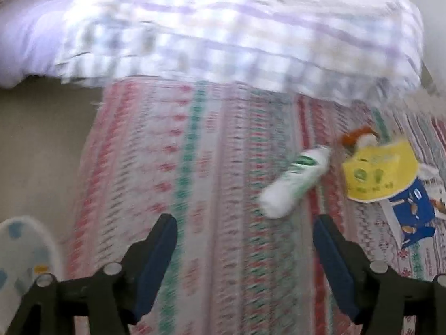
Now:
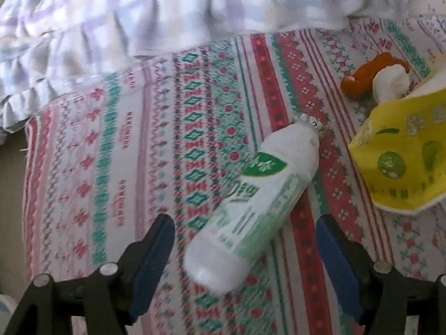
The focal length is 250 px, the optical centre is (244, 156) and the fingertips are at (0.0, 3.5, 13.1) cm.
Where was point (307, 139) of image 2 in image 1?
[326, 155]
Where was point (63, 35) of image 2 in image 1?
[181, 37]
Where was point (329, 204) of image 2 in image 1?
[325, 191]
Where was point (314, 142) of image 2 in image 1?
[328, 158]
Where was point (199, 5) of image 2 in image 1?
[287, 71]
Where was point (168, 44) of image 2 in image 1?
[261, 83]
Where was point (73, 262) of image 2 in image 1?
[153, 195]
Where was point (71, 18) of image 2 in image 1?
[191, 29]
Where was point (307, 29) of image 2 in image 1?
[330, 102]
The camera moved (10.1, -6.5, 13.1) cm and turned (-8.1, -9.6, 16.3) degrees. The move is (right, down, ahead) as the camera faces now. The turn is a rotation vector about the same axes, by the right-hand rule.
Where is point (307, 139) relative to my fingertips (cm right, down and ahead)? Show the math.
Same point in image 1: (326, 155)
Lens distortion: too large to triangulate
Estimated depth: about 13.9 cm
Right of the camera = (x - centre x) * depth / focal length = (307 - 244) * 13.9 / 250 = 3.5 cm
Down from the camera = (y - centre y) * depth / focal length = (139 - 156) * 13.9 / 250 = -0.9 cm
Offset = (right, down, depth) - fingertips = (3.5, -0.9, 13.9) - (0.0, 3.5, 13.1) = (3.5, -4.4, 0.8) cm
Would the fingertips close on that exact spot? no
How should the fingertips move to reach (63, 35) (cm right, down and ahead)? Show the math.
Same point in image 1: (181, 37)
Lens distortion: too large to triangulate
Estimated depth: about 19.3 cm
Right of the camera: about -19.7 cm
Down from the camera: about -13.2 cm
Offset = (right, down, depth) - fingertips = (-19.7, -13.2, 19.3) - (0.0, 3.5, 13.1) = (-19.7, -16.7, 6.2) cm
Would the fingertips close on that exact spot? no
